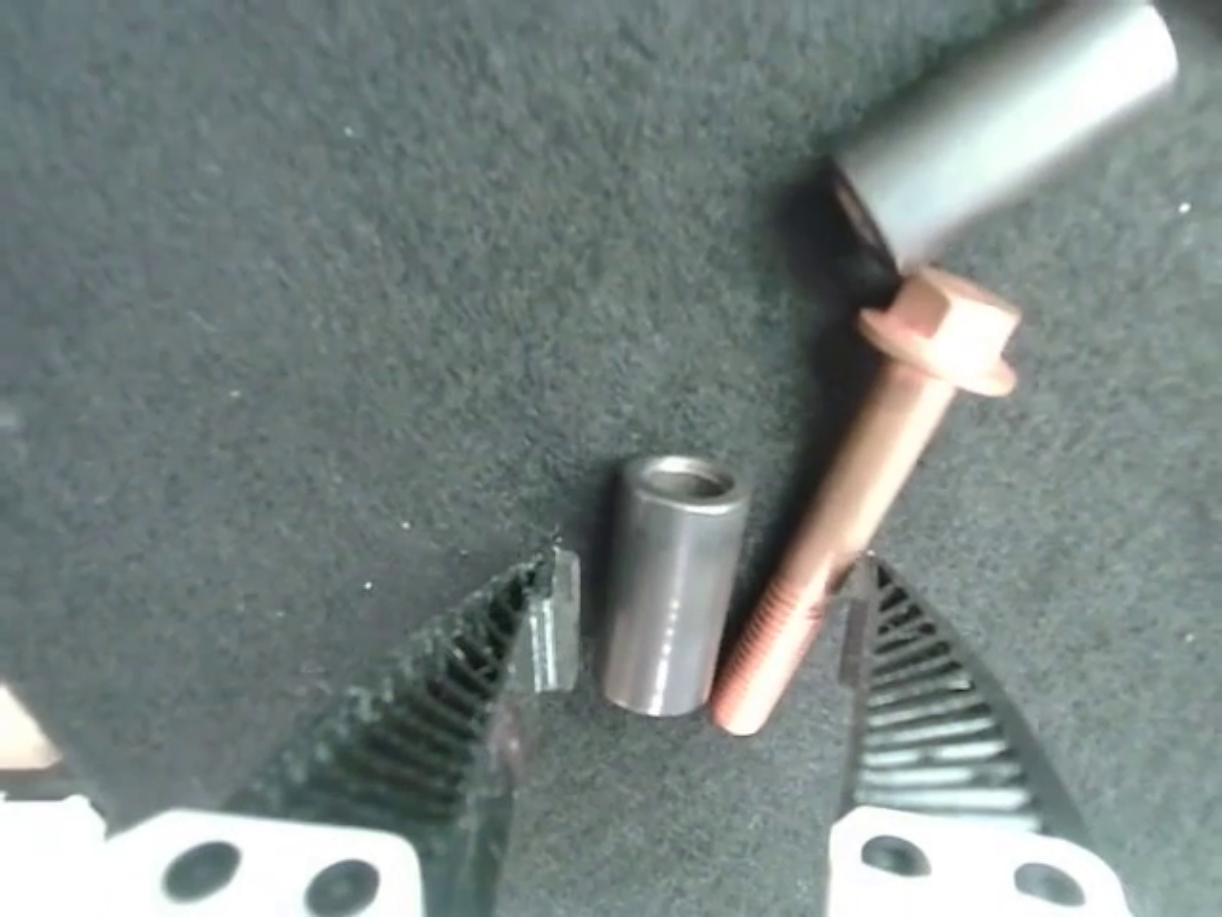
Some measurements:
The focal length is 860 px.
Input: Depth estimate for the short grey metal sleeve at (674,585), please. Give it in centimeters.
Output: Close to 12.8 centimeters.
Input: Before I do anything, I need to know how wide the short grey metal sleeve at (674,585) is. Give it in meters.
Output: It's about 0.019 meters across.
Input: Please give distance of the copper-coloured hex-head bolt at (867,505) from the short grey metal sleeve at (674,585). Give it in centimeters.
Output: That's roughly 3.1 centimeters.
